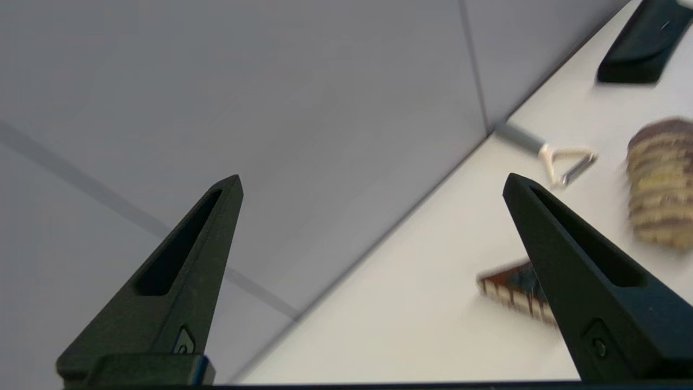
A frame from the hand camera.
### Depth reading at pixel (314, 303)?
51.4 centimetres

### Distance, pixel (638, 166) to pixel (314, 303)?
43.9 centimetres

### What's the distance to pixel (67, 158) from the camera position?
26.5 centimetres

